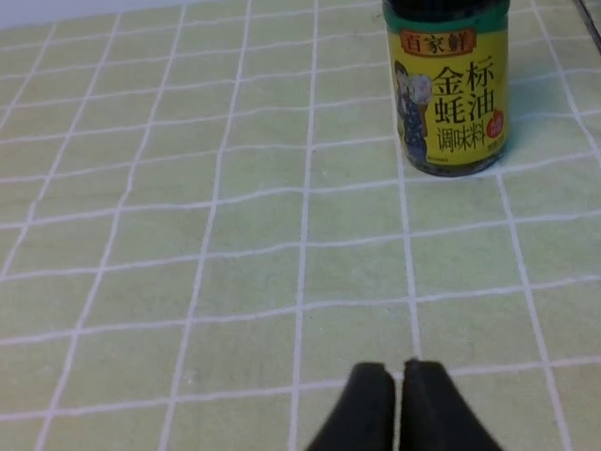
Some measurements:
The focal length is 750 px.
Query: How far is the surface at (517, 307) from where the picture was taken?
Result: About 0.298 meters
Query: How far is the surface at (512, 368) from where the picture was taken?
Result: About 0.277 meters
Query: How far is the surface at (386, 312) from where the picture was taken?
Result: About 0.309 meters
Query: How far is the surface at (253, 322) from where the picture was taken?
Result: About 0.319 meters
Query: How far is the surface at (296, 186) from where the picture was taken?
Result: About 0.382 meters
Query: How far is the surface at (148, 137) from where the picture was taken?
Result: About 0.441 meters
